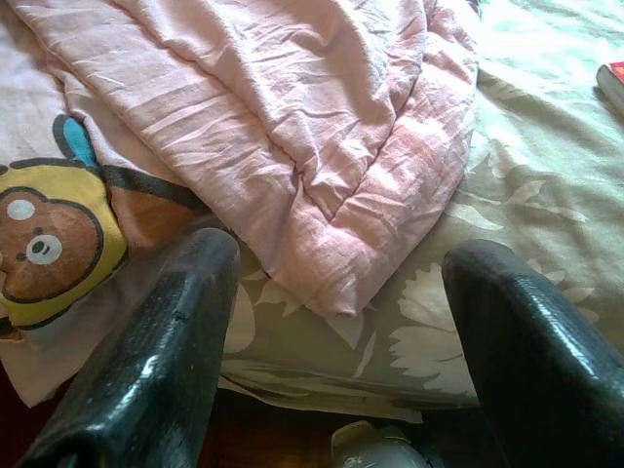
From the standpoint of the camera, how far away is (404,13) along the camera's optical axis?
0.262 meters

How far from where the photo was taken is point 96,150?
0.625 ft

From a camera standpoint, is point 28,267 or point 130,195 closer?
point 28,267

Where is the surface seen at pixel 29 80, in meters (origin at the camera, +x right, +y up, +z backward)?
(-0.144, 0.079, -0.199)

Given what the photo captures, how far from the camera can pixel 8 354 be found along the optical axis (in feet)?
0.705

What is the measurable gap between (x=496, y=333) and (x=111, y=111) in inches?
7.99

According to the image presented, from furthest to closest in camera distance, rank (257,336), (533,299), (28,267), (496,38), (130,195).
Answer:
1. (496,38)
2. (257,336)
3. (130,195)
4. (28,267)
5. (533,299)

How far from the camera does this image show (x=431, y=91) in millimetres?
243

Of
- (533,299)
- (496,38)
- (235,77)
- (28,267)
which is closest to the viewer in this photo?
(533,299)

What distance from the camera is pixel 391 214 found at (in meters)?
0.208

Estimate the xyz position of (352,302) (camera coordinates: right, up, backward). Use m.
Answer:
(0.022, -0.036, -0.201)

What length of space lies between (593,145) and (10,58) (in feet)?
1.096

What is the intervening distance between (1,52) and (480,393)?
0.266 m

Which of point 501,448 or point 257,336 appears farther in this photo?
point 257,336

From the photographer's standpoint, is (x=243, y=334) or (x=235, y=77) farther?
(x=243, y=334)

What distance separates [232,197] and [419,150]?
4.31 inches

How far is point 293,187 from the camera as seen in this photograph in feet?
0.685

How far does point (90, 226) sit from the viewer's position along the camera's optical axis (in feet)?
0.583

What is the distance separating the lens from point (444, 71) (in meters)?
0.252

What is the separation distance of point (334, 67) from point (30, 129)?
0.549 feet

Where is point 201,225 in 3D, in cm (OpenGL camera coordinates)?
(-6.0, 0.5, -21.7)

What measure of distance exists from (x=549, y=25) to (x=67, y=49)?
34.4 centimetres

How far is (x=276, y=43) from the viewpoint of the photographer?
239mm
